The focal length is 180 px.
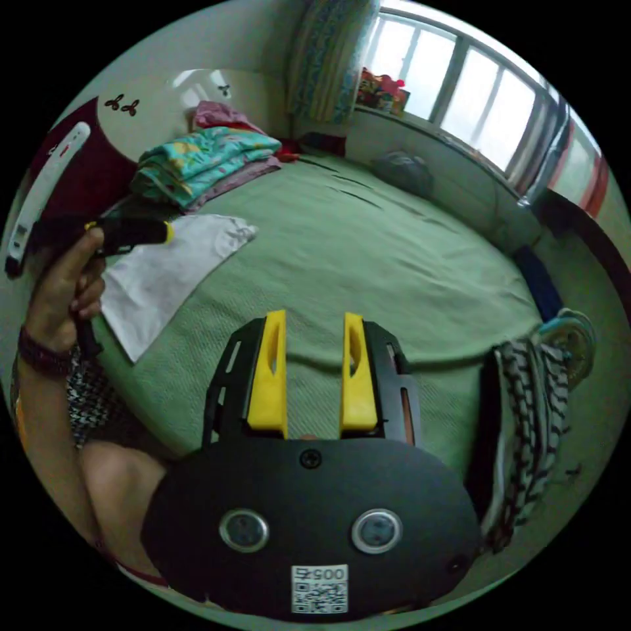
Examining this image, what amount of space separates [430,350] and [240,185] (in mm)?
749

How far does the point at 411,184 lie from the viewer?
2.621 feet

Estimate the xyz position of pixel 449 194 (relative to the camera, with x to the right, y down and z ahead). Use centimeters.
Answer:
(86.6, -82.0, 84.3)

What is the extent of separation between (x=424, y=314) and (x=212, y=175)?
670 millimetres

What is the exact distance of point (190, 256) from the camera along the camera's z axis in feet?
1.021

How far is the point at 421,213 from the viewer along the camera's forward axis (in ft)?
2.209

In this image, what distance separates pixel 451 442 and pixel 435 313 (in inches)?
10.09

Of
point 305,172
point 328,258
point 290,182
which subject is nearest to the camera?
point 328,258

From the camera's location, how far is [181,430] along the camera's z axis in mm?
183

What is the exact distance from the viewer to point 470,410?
0.246 m

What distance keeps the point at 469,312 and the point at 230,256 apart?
566 mm

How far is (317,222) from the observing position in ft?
1.423

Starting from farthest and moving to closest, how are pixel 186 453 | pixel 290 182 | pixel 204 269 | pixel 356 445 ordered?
pixel 290 182 > pixel 204 269 > pixel 186 453 > pixel 356 445

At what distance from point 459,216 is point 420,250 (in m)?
0.879

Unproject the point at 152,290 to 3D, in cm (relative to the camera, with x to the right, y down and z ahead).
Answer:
(-31.2, -5.6, 26.5)

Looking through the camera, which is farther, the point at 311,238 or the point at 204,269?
the point at 311,238

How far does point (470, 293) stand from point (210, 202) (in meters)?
0.813

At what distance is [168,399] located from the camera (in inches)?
7.72

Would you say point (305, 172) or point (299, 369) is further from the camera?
point (305, 172)

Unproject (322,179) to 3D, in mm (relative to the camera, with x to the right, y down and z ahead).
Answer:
(23, -586, 640)

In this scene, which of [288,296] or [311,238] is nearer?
[288,296]

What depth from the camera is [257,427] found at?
5.9cm

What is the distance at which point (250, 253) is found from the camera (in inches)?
12.90
